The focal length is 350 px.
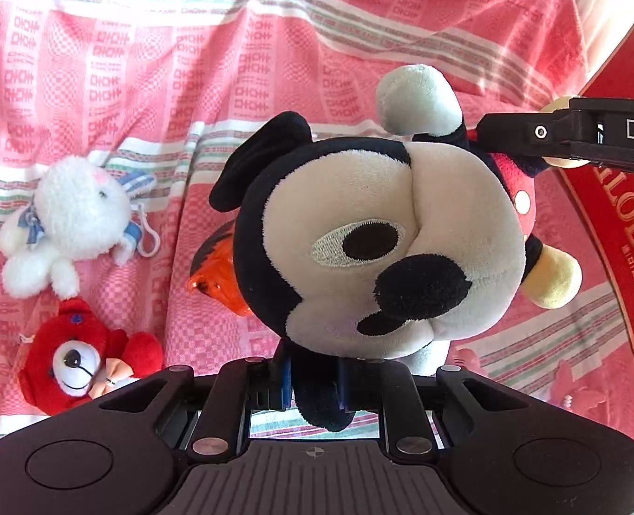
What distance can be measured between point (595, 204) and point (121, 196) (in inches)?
20.30

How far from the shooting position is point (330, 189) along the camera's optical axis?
0.08m

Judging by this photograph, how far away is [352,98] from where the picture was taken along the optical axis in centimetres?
38.2

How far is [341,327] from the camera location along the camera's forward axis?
0.284 ft

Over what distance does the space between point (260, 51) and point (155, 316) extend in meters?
0.32

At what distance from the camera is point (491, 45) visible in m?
0.42

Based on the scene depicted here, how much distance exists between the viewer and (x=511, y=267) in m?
0.08

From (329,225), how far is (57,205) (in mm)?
218

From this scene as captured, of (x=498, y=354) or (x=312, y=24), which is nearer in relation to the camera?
(x=498, y=354)

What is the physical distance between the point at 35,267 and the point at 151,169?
14.9cm

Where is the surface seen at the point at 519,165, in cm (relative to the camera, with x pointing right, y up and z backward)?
(9.2, 4.2, -13.4)

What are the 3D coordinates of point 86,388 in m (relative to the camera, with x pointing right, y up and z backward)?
(-0.145, -0.082, -0.171)

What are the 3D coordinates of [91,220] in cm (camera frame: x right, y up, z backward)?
(-15.8, 2.6, -20.6)

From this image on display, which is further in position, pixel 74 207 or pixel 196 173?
pixel 196 173

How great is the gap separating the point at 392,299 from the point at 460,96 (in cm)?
49.1

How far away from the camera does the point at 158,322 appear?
240 millimetres

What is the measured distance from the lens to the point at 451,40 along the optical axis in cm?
42.6

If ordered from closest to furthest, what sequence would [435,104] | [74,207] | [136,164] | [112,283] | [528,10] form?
1. [435,104]
2. [74,207]
3. [112,283]
4. [136,164]
5. [528,10]

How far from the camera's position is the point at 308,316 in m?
0.09

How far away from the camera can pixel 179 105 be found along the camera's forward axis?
33.1 centimetres

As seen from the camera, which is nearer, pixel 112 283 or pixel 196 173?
pixel 112 283

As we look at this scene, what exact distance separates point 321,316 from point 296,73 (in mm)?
381

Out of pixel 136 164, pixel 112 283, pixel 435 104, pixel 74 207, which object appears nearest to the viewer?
pixel 435 104
